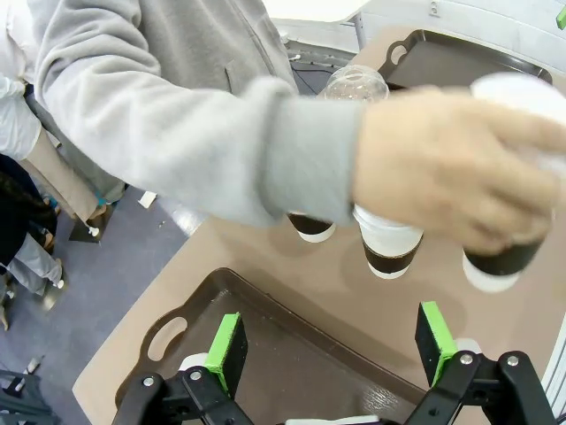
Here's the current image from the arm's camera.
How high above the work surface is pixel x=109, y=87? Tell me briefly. Measured up from the work surface, pixel x=109, y=87 is at 33.1 cm.
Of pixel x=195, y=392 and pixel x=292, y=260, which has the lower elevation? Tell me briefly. Of pixel x=195, y=392 and pixel x=292, y=260, pixel x=292, y=260 is lower.
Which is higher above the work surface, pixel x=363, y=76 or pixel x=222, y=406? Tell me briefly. Of pixel x=363, y=76 and pixel x=222, y=406, pixel x=222, y=406 is higher.
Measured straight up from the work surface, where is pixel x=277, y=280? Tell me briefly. Measured up from the work surface, pixel x=277, y=280 is at 0.0 cm.
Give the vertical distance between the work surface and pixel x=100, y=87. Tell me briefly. Measured up from the work surface, pixel x=100, y=87 is at 33.5 cm.
